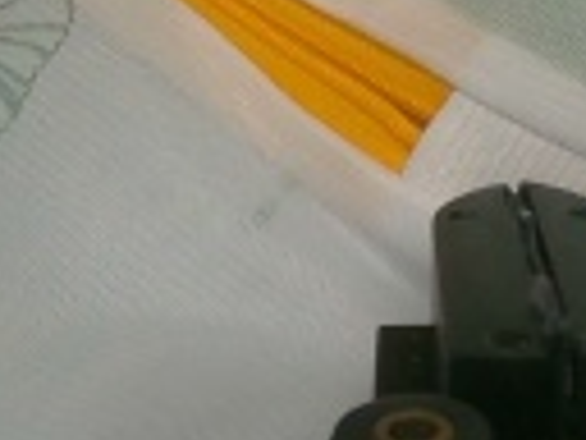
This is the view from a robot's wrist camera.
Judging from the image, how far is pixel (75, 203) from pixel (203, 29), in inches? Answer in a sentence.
The segment joining pixel (75, 203) and pixel (203, 29) has a length of 1.1 in.

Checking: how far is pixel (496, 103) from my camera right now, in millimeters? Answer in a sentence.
The estimated depth of pixel (496, 103) from the camera is 121 mm.

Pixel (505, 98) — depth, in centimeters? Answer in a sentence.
Measured from the camera, pixel (505, 98) is 12.1 cm away.

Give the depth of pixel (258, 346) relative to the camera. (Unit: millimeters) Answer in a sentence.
In this image, the depth of pixel (258, 346) is roughly 109 mm.

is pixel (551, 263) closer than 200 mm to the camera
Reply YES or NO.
YES

